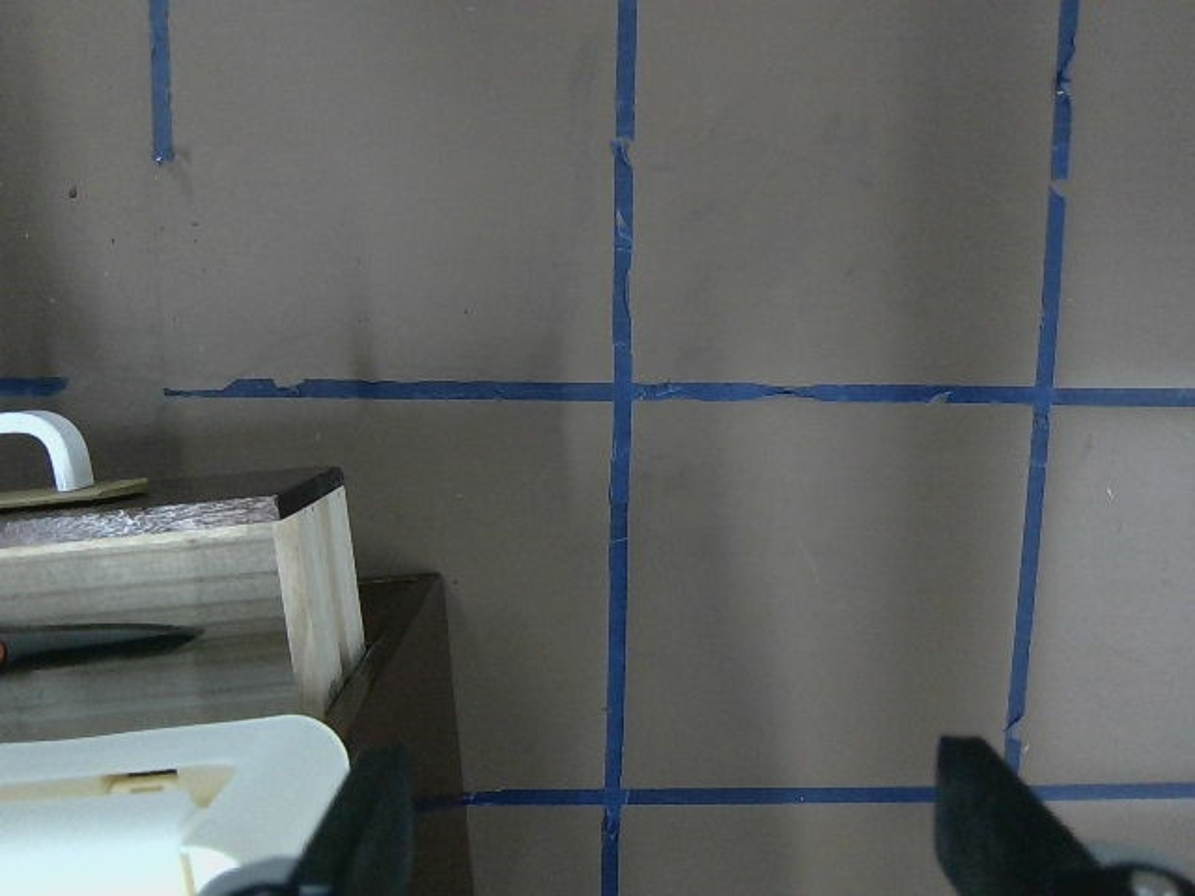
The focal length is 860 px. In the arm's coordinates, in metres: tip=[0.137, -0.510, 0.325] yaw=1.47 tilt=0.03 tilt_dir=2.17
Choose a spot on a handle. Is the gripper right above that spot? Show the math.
Handle: pixel (47, 428)
Going straight down, the gripper lands at: (610, 509)
Gap right in the picture ≈ -0.236 m
Gap up in the picture ≈ 0.057 m
Picture right, in the arm's axes = (cos(yaw), sin(yaw)) = (cos(1.47), sin(1.47)) = (0.101, 0.995)
Picture up, in the arm's axes = (-sin(yaw), cos(yaw)) = (-0.995, 0.101)
Move = gap right · picture right + gap up · picture up = -0.236 · (0.101, 0.995) + 0.057 · (-0.995, 0.101) = (-0.081, -0.229) m
Goal = tip + move = (0.137, -0.510) + (-0.081, -0.229) = (0.056, -0.739) m
Length of the move = √((-0.081)² + (-0.229)²) = 0.243 m
Lined up (within 0.02 m)? 0.243 ≥ 0.02, so no
